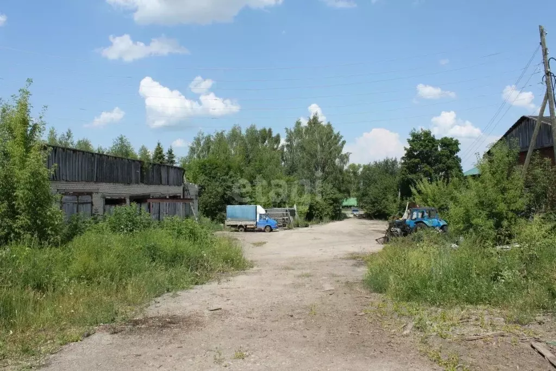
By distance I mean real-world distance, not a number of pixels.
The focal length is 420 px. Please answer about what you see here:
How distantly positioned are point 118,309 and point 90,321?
31.5 inches

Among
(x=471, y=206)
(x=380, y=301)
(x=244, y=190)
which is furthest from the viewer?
(x=244, y=190)

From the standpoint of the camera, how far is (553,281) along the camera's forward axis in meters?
7.84

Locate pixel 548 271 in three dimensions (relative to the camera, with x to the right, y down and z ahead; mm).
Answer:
(5205, 1650, 8148)

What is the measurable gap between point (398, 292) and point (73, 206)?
14740 millimetres

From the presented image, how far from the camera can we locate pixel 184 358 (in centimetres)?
575

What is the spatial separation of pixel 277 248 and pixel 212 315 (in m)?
14.1

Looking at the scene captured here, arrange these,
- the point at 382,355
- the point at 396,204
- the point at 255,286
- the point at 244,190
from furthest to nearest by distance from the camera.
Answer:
the point at 396,204, the point at 244,190, the point at 255,286, the point at 382,355

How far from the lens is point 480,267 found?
9.27 meters

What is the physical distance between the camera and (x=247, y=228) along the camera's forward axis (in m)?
34.6

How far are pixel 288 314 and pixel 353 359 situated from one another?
2.59m

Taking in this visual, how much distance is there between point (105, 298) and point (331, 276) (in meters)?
6.67

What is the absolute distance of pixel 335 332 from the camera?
6.97m

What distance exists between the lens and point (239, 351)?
6.01 metres

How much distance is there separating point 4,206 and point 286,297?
737 cm

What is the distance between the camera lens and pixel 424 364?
17.8 feet

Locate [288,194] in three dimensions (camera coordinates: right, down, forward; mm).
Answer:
(1097, 953, 44938)

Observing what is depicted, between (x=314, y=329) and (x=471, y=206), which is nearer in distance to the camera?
(x=314, y=329)

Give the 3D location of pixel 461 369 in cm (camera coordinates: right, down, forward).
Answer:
(225, 225, 519)

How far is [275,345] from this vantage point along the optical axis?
20.7ft

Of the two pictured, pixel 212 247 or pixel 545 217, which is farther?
pixel 212 247

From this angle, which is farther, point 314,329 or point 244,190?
point 244,190

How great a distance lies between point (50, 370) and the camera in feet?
17.6
